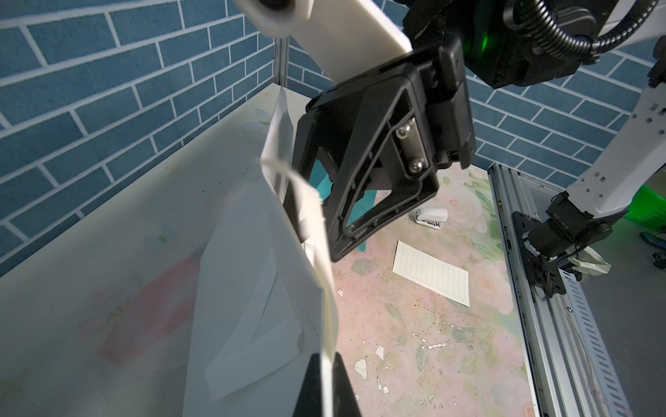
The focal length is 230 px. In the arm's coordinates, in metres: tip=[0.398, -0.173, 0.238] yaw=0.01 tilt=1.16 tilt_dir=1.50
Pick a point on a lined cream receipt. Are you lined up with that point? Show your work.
Lined cream receipt: pixel (421, 268)
Going straight down, the gripper lands at: (287, 403)
Error right in the picture ≈ 0.223 m
Error up in the picture ≈ 0.186 m
Picture right, in the arm's axes = (cos(yaw), sin(yaw)) = (cos(0.01), sin(0.01)) = (1.000, 0.010)
Picture up, in the arm's axes = (-sin(yaw), cos(yaw)) = (-0.010, 1.000)
Move = error right × picture right + error up × picture up = 0.223 × (1.000, 0.010) + 0.186 × (-0.010, 1.000) = (0.221, 0.188) m
Target = tip + move = (0.398, -0.173) + (0.221, 0.188) = (0.619, 0.015) m
Length of the move = √(0.221² + 0.188²) = 0.290 m
Lined up (within 0.02 m)? 0.290 ≥ 0.02, so no
